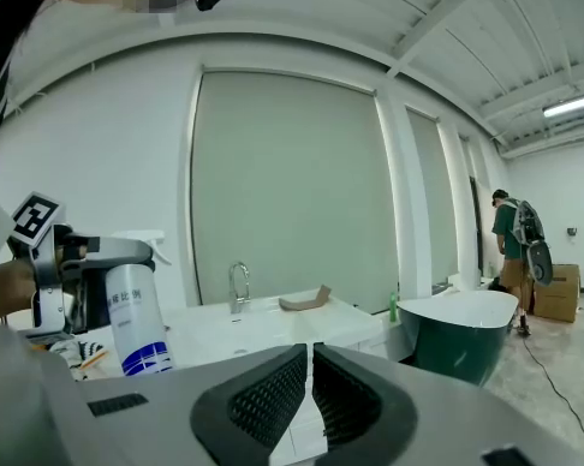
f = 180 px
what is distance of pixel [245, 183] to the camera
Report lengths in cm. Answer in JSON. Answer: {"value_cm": 114.9}
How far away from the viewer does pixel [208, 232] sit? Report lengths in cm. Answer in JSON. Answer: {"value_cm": 107.2}
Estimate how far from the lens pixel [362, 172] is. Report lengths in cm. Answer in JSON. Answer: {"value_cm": 136.8}
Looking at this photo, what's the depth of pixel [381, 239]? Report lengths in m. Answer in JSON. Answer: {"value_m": 1.367}
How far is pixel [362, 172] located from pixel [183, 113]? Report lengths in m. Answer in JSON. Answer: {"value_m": 1.302}
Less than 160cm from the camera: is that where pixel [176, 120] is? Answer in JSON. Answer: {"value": true}
